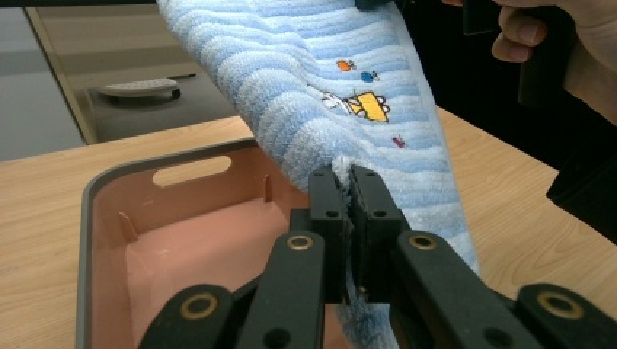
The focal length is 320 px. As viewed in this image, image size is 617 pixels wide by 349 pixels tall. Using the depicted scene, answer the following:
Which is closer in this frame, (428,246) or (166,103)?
(428,246)

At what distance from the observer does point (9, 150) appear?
116.7cm

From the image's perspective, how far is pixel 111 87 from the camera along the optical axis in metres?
1.700

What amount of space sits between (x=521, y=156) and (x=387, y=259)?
0.570 m

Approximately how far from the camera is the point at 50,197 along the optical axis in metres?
0.389

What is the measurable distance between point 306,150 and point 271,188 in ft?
0.890

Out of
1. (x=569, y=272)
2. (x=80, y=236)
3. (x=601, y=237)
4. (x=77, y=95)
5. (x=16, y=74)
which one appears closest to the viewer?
(x=80, y=236)

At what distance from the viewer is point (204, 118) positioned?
5.583ft

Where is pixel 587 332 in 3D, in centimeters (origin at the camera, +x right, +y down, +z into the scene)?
(4.2, 2.4, 4.8)

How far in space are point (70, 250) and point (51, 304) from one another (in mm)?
62

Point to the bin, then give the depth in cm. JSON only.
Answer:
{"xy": [166, 218], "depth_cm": 35.7}

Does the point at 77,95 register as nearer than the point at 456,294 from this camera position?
No

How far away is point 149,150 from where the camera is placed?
1.576ft

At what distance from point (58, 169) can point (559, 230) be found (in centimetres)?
66.9

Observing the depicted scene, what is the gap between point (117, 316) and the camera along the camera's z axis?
0.793ft

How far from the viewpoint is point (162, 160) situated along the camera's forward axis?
325 mm

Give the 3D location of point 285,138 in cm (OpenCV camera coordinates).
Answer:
(-0.9, -1.5, 13.1)

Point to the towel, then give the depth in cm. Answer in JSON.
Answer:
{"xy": [349, 60], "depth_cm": 19.0}

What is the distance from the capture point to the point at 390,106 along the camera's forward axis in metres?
0.182
